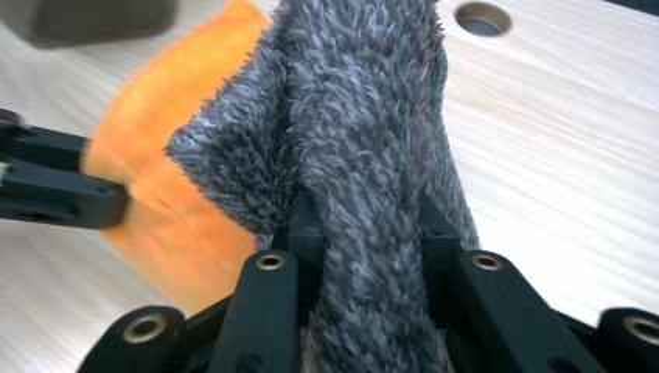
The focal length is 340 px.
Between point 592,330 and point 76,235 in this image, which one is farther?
point 76,235

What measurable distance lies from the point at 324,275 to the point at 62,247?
0.629ft

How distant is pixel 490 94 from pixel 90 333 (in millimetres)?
296

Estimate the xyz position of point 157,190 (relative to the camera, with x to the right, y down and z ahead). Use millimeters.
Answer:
(-69, 2, 135)

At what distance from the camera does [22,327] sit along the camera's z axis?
17.3 cm

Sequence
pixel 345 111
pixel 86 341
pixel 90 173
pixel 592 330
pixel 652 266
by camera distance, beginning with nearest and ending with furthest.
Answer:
pixel 592 330 < pixel 345 111 < pixel 90 173 < pixel 86 341 < pixel 652 266

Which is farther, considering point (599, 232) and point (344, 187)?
point (599, 232)

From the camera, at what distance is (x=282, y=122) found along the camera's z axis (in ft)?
0.338

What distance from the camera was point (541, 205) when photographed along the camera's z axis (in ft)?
0.688

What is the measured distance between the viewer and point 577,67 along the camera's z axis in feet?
0.886

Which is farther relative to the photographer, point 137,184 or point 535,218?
point 535,218

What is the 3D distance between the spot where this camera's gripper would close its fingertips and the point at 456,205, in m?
0.045

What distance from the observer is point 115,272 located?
187mm

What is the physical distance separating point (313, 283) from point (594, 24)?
1.196 ft

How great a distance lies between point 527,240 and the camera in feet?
0.651

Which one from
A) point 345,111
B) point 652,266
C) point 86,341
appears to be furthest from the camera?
point 652,266

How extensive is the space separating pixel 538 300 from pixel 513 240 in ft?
0.520

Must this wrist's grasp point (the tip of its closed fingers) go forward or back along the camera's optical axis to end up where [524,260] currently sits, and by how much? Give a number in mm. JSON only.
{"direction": "forward", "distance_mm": 80}

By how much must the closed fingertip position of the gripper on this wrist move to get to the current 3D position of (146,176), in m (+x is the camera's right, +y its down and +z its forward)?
(-0.082, -0.011, 0.023)

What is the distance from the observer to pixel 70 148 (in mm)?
132

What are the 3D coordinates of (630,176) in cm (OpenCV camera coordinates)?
(19.8, -0.6, 22.1)

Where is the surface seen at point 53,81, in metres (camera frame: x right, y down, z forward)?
(-0.211, -0.080, 0.258)

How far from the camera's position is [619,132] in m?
0.238

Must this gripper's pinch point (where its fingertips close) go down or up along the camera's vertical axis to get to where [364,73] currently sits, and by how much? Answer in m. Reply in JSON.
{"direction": "up", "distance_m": 0.035}

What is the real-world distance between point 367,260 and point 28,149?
0.458 ft

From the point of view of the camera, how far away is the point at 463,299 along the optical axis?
64 mm
